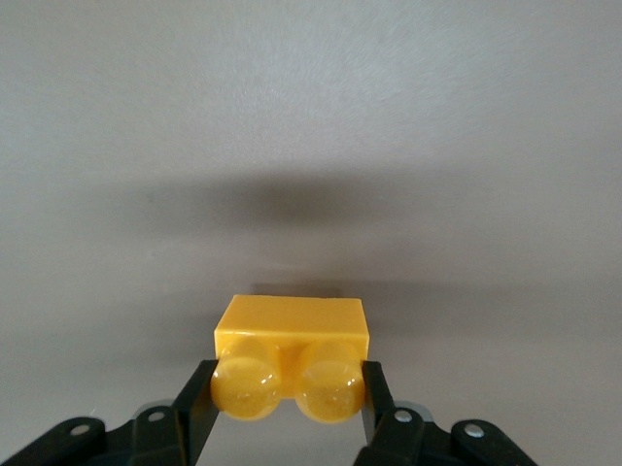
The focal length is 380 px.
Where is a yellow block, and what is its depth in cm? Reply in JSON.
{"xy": [284, 347], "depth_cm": 15.2}
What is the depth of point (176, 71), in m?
0.180
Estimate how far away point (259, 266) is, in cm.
20.6
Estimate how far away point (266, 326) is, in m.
0.156
